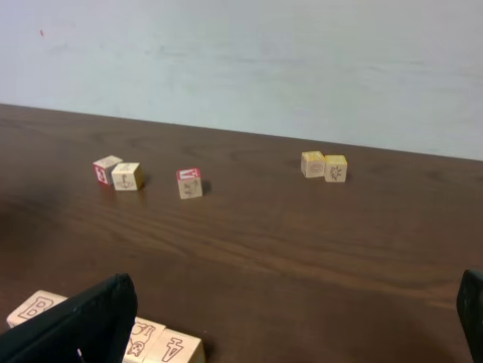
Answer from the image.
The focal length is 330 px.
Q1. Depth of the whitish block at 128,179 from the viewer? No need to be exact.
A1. Approximately 439 mm.

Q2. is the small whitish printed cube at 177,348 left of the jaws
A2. Yep.

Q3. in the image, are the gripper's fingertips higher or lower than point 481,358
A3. Higher.

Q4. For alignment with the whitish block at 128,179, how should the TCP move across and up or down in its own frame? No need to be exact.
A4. 220 mm to the left, then 111 mm down.

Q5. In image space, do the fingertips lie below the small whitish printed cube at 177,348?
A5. Nope.

